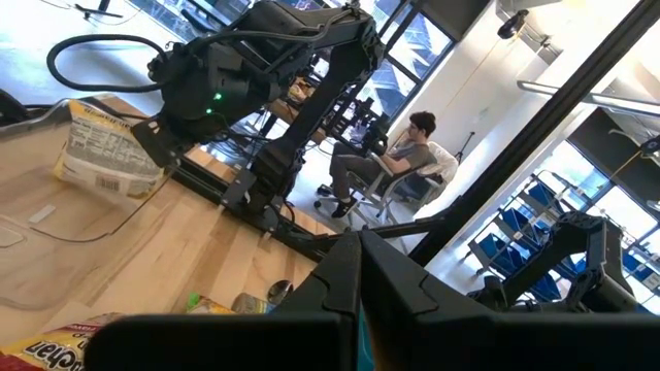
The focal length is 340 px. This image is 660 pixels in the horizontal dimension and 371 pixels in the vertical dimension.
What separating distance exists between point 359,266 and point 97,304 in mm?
407

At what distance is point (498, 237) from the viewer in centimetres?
437.7

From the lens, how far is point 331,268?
77mm

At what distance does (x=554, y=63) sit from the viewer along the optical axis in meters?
3.789

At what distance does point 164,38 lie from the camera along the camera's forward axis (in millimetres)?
4118

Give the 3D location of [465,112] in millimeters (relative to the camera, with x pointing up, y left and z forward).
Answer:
(985, -1732, 4314)

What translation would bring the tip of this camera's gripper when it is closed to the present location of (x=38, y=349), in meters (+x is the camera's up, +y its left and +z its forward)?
(-0.107, 0.239, 0.148)

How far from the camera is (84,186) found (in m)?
0.488

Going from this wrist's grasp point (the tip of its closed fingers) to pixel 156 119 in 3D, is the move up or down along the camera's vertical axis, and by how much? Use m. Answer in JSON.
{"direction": "up", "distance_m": 0.099}

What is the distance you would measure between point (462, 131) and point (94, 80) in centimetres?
396.8

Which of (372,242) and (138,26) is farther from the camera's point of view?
(138,26)

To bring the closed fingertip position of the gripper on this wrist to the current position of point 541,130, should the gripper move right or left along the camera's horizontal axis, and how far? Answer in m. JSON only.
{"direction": "right", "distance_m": 0.385}

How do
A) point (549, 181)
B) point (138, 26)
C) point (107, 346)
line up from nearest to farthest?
point (107, 346) < point (138, 26) < point (549, 181)

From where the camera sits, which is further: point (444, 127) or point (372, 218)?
point (444, 127)

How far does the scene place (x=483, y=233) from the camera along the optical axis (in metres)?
4.506

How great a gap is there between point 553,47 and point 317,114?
4571mm

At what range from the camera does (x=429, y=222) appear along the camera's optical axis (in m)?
0.698

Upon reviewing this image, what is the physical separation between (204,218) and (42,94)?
7.303ft

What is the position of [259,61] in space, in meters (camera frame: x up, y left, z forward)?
(0.140, 0.080, 0.365)

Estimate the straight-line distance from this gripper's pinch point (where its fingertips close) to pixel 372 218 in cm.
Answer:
329.4

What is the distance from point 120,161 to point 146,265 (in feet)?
0.486

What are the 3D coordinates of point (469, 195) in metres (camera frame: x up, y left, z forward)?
(-0.013, -0.280, 0.677)

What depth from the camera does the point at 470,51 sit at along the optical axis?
422.7cm

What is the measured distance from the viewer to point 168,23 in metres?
4.154

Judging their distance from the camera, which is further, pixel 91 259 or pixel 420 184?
pixel 420 184

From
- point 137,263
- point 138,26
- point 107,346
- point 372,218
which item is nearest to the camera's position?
point 107,346

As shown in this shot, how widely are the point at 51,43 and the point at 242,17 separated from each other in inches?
126.02
